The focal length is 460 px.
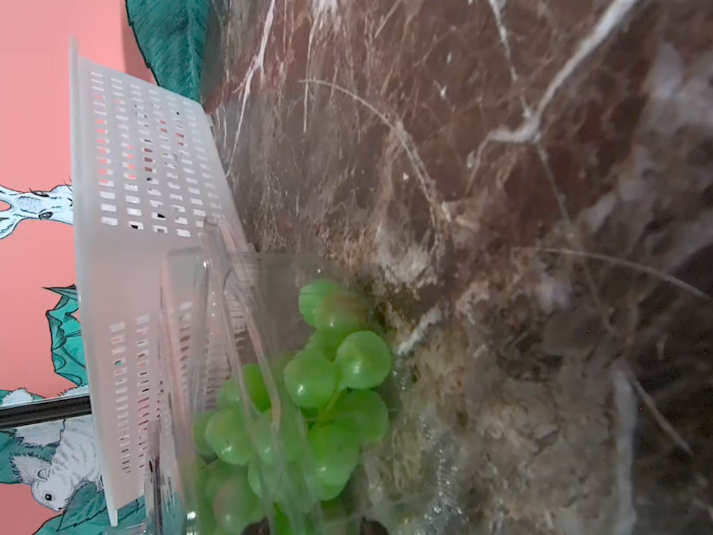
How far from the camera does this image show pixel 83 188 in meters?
0.244

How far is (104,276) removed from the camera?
0.743 ft

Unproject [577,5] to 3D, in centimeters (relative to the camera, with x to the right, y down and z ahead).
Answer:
(4.5, -5.0, 10.2)

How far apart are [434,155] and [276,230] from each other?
146mm

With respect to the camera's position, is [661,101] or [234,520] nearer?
[661,101]

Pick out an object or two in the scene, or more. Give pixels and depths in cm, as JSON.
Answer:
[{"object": "green grapes", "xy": [325, 383], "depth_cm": 15.4}]

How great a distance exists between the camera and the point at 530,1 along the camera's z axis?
0.112 m

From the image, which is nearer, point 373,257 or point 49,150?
point 373,257

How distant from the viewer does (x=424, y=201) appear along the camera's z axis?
0.148m

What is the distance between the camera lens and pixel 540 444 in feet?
0.381

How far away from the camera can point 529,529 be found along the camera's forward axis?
12.0cm

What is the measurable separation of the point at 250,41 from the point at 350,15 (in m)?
0.134

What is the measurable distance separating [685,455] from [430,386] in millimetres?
72

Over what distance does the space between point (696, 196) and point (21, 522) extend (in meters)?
1.041

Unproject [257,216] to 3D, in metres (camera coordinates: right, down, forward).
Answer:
(-0.066, -0.031, 0.299)

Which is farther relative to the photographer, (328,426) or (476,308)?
(328,426)

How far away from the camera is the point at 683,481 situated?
0.293ft

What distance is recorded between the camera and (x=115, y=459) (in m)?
0.327
